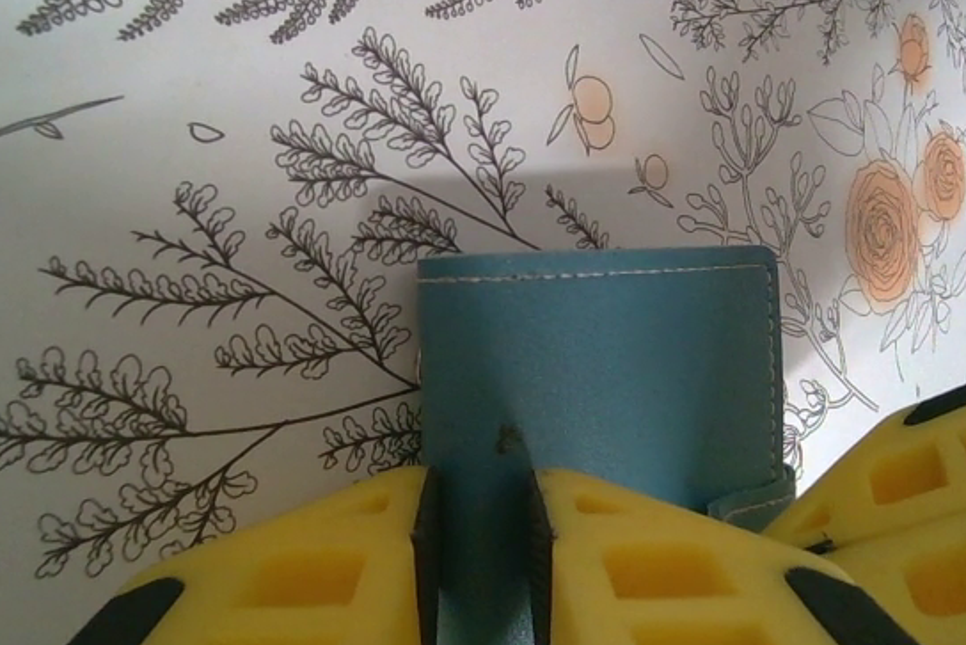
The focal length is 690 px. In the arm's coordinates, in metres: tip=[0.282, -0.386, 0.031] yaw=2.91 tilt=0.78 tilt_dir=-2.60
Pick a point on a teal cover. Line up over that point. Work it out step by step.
Teal cover: pixel (627, 368)
Going straight down, the gripper lands at: (482, 499)
Offset right in the picture ≈ 0.022 m
Offset up in the picture ≈ 0.016 m
Picture right, in the arm's axes = (cos(yaw), sin(yaw)) = (cos(2.91), sin(2.91)) = (-0.973, 0.230)
Picture up, in the arm's axes = (-sin(yaw), cos(yaw)) = (-0.230, -0.973)
Move = offset right · picture right + offset up · picture up = 0.022 · (-0.973, 0.230) + 0.016 · (-0.230, -0.973) = (-0.025, -0.011) m
New position = tip + move = (0.282, -0.386) + (-0.025, -0.011) = (0.257, -0.397) m
Distance to move = √((-0.025)² + (-0.011)²) = 0.027 m
Lined up before moving (within 0.02 m)? 0.027 ≥ 0.02, so no
